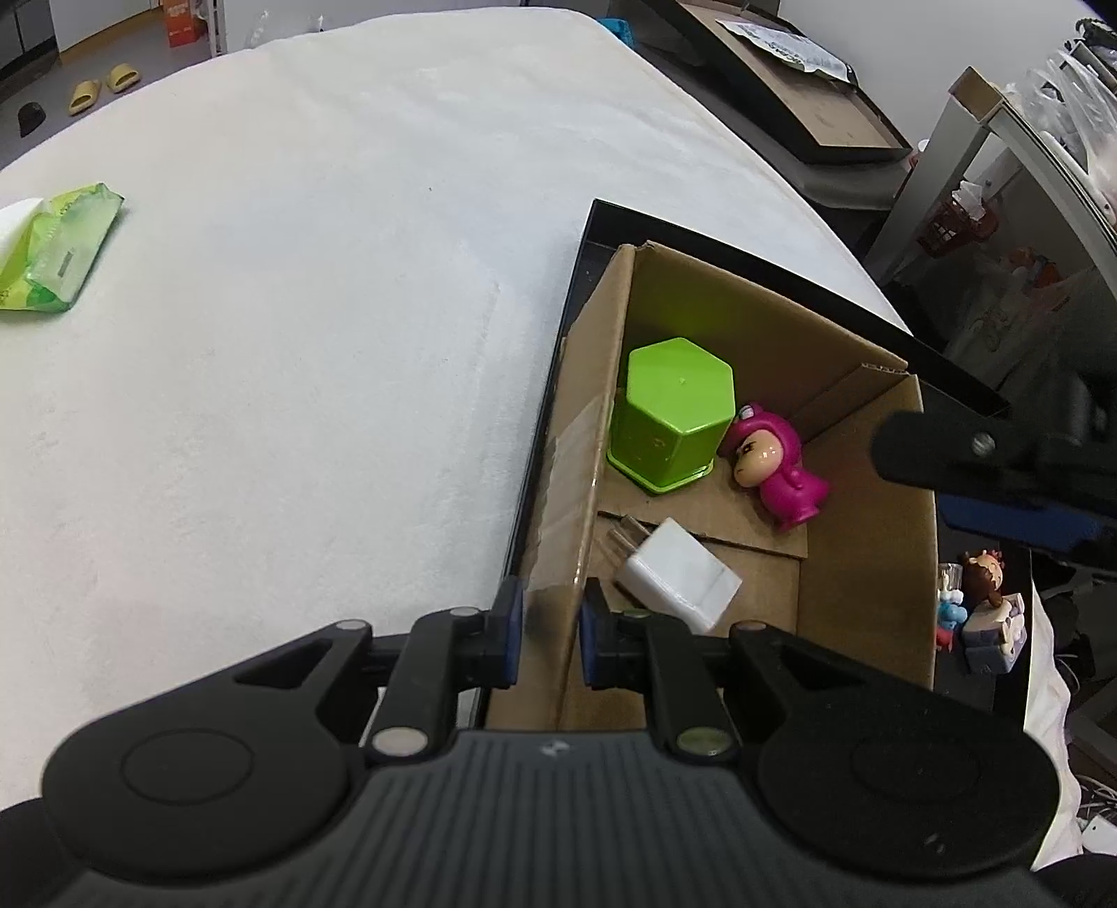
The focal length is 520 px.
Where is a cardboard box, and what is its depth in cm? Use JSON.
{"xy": [866, 559], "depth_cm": 19.7}
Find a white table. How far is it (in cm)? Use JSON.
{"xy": [280, 348], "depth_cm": 23.0}
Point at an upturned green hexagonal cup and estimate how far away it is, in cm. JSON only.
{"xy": [671, 411], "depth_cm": 19.3}
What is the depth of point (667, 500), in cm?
23.4
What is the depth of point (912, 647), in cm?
15.7
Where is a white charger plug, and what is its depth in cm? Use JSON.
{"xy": [681, 577], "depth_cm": 19.9}
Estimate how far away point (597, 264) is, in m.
0.289
